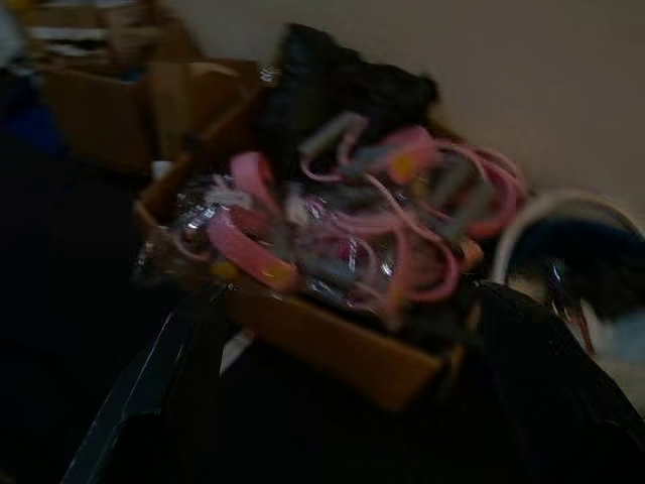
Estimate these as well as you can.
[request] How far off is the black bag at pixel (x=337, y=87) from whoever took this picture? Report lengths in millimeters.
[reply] 656 millimetres
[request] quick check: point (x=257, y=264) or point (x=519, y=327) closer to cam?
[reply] Point (x=519, y=327)
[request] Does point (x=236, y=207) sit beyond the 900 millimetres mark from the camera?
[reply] No
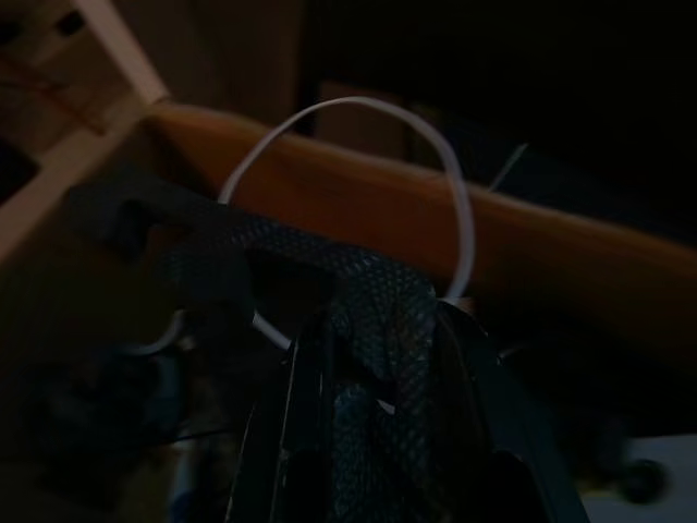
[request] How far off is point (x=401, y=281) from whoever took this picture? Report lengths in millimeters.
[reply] 97 millimetres
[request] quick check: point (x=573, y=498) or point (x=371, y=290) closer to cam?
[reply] Point (x=573, y=498)
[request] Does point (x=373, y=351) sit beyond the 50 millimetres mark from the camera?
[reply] Yes
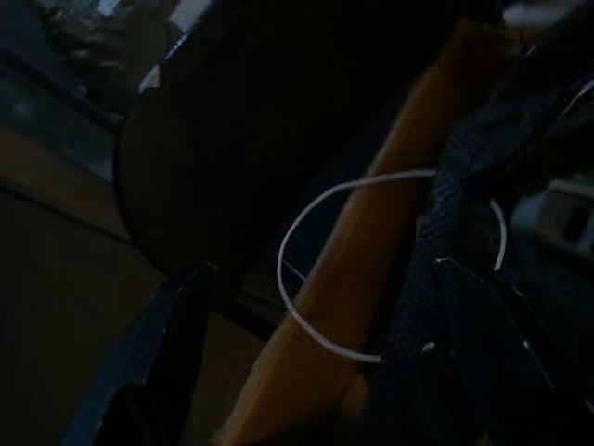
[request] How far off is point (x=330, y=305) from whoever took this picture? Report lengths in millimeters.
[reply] 354 millimetres
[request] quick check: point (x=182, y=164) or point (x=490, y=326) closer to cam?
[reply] Point (x=490, y=326)
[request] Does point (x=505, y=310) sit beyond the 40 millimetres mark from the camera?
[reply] Yes
